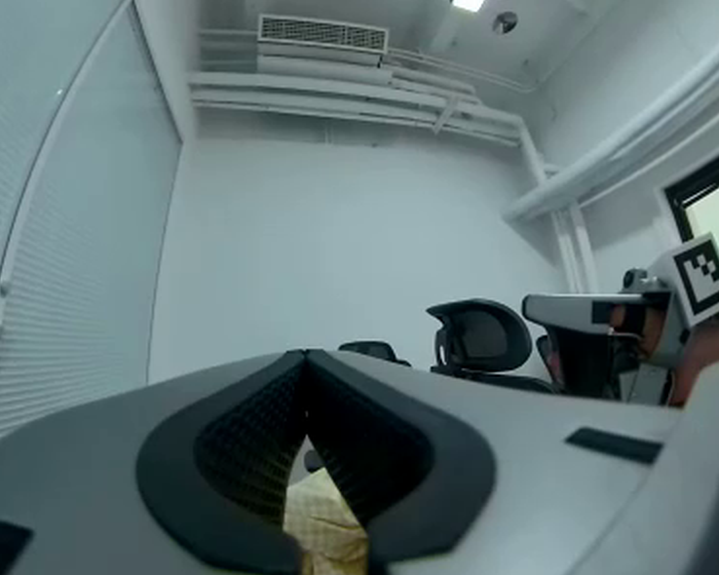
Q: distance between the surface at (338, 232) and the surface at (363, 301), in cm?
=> Roughly 51.5cm.
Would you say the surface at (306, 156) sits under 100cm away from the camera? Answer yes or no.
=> no
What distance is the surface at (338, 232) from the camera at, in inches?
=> It's about 82.5in away.
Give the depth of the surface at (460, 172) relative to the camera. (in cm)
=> Estimated at 267.8cm.
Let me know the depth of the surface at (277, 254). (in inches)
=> 74.4in or so.
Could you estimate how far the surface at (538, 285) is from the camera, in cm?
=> Somewhere near 262.2cm.
